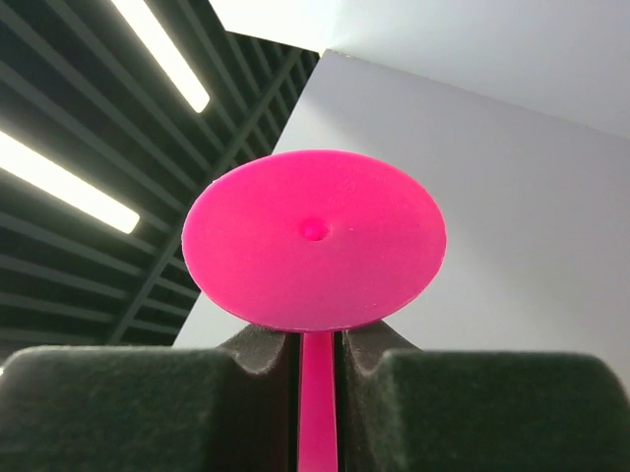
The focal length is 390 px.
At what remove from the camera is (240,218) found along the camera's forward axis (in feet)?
0.364

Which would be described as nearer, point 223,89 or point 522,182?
point 522,182

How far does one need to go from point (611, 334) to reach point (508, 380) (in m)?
0.698

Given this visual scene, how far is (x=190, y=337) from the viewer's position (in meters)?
0.757

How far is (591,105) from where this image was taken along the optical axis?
61.8 cm

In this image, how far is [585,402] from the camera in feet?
0.105

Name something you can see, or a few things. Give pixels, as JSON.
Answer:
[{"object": "thin stem", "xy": [317, 403]}]

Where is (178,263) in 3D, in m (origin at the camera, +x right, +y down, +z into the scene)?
(-0.931, 0.142, 2.514)

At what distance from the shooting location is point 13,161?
138.1 centimetres

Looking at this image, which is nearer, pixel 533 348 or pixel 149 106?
pixel 533 348

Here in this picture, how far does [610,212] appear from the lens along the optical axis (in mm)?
619

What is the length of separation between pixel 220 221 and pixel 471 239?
61.9 centimetres

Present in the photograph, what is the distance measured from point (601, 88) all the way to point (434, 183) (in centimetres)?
28.3

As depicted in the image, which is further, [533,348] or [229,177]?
[533,348]

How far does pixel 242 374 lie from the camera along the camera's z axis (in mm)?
43

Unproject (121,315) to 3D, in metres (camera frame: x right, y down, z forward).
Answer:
(-1.167, 0.432, 2.241)

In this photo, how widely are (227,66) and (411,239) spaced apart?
90.58 inches

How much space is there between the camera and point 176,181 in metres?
2.198
